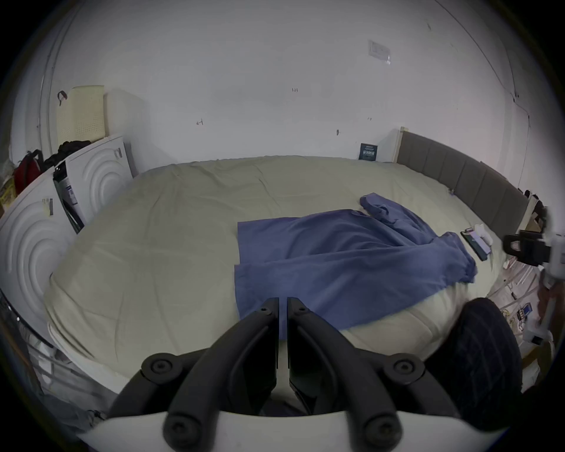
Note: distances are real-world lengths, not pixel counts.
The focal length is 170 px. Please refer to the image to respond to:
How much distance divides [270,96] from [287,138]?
321 mm

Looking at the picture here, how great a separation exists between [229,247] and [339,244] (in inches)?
9.68

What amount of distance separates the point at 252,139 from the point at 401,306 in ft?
3.844

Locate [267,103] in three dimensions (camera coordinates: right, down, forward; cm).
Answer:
(-10.1, -80.5, 90.3)

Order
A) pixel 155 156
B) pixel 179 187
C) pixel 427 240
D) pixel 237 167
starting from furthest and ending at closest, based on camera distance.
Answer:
pixel 155 156 → pixel 237 167 → pixel 179 187 → pixel 427 240

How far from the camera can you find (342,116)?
1.006 m

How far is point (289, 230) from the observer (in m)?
0.398

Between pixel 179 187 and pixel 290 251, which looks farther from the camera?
pixel 179 187

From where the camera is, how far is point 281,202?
0.511 metres

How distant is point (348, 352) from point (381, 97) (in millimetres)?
1565

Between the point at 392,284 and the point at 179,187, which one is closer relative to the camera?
the point at 392,284

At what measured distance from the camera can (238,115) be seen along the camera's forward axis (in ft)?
3.020

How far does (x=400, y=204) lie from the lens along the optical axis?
55.0cm

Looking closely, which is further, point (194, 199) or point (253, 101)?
point (253, 101)

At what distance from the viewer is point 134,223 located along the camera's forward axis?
407 mm

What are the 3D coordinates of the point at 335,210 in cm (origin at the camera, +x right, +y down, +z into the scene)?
(15.3, -4.6, 46.9)

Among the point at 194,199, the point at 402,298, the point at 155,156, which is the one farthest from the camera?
the point at 155,156

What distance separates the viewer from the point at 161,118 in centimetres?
80.8

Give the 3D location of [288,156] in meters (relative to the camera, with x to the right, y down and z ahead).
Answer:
(0.040, -0.460, 1.030)

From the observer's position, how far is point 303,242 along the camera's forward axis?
36.7 centimetres

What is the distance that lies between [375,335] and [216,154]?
125.3 cm

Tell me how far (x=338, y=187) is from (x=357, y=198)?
0.341 feet

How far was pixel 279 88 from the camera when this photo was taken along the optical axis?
0.847m
